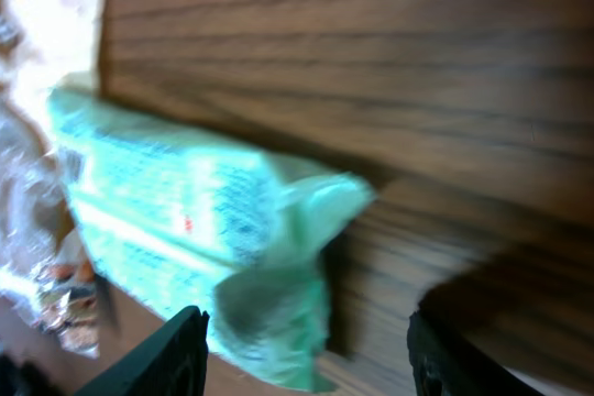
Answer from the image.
### Tell me whether the printed snack bag at pixel (x=28, y=259) sits left of the fingers. Answer yes or no.
Yes

### Where along the depth axis is the printed snack bag at pixel (x=28, y=259), counting from the camera? Answer in inches. Digits only.
7.0

### Determine if the green packet is positioned left of the end effector. Answer yes or no.
Yes

### Should the gripper go up or down in the onboard camera view so it's aimed squarely at the green packet?
up

### What's the approach-axis offset to the green packet from the fingertips? Answer in inches. Digits only.
0.7

